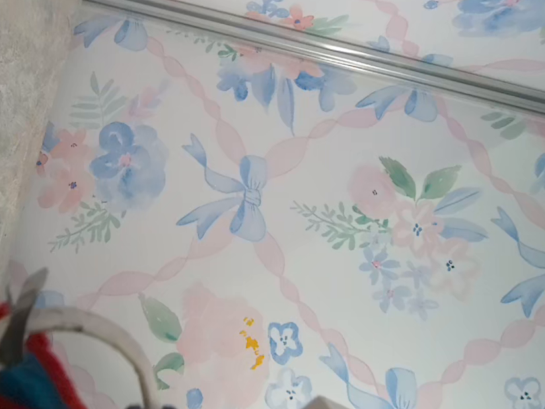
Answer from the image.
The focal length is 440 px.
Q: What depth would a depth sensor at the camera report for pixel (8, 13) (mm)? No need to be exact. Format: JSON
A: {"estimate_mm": 394}
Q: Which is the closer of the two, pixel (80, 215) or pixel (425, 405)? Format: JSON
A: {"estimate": "pixel (80, 215)"}
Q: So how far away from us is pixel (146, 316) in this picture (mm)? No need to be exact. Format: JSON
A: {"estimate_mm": 701}
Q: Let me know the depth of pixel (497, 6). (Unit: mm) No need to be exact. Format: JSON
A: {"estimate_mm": 747}
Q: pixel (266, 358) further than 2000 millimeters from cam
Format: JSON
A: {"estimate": false}
